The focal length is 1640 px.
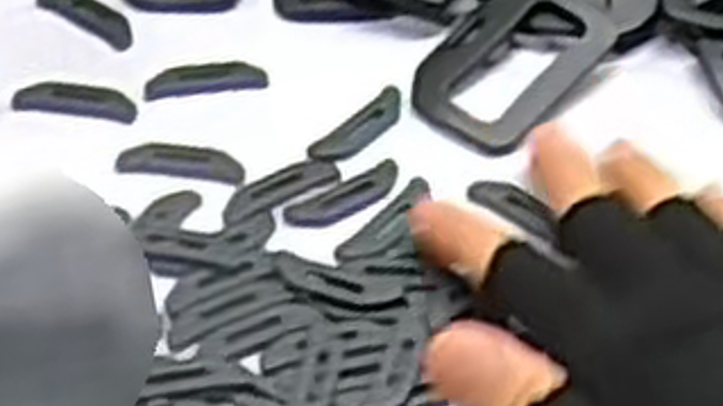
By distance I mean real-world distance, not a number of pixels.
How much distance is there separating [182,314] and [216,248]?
0.078 feet

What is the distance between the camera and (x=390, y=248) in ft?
1.437

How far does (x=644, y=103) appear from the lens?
1.554ft

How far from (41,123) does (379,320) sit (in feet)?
0.405

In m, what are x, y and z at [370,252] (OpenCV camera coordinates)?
(0.002, 0.013, 0.437)

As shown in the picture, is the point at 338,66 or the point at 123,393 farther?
the point at 338,66

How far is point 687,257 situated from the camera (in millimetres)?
410

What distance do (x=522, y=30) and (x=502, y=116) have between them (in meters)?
0.039

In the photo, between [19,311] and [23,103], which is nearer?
[19,311]

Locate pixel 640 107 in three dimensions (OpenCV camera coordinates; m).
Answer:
(0.081, -0.028, 0.473)

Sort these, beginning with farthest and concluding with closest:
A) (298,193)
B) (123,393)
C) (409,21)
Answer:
(409,21)
(298,193)
(123,393)

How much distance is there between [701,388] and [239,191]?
156mm

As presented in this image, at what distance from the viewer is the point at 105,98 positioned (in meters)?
0.481

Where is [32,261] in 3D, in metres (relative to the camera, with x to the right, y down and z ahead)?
(-0.086, 0.016, 0.438)

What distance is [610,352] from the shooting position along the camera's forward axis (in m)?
0.378

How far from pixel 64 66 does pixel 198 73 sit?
3.9 cm

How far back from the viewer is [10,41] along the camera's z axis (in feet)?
1.639

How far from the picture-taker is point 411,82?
48.3 cm

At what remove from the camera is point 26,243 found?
44.2cm

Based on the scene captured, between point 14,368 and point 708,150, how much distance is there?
0.197 metres

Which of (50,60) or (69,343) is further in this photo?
(50,60)

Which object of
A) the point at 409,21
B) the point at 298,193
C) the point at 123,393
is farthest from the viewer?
the point at 409,21

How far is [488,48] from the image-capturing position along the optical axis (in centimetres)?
48.9
